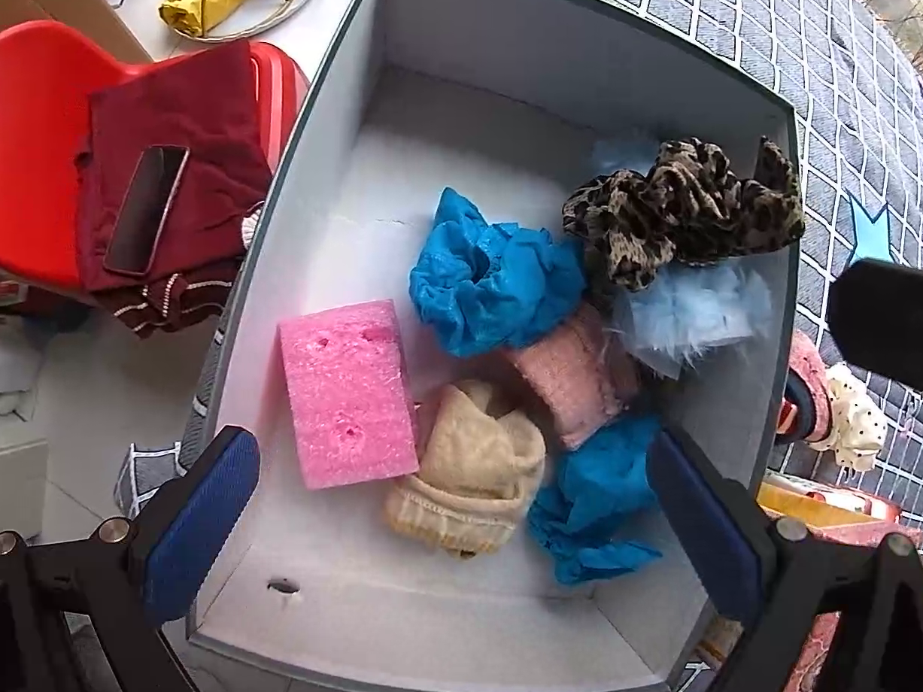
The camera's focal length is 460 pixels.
If the pink foam block at column 344, row 364 is struck on the side facing away from the blue scrunchie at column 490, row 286, which way does it get knocked from the camera's view, right or left?
Answer:
Right
If this photo were flipped top to bottom, would the blue scrunchie appear to the right or left of the pink foam block at column 344, row 364?
Answer:
Right
